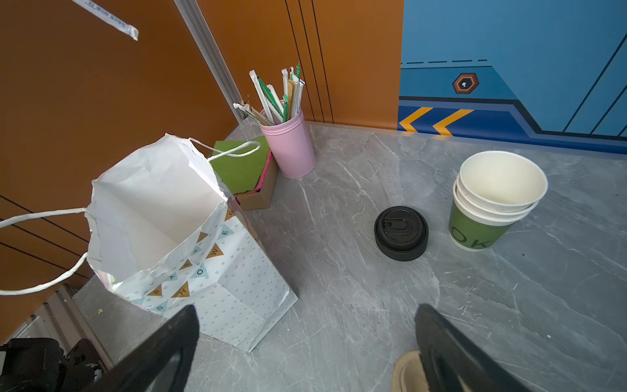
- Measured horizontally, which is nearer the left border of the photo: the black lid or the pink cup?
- the pink cup
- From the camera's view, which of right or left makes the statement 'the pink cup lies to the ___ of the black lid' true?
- left
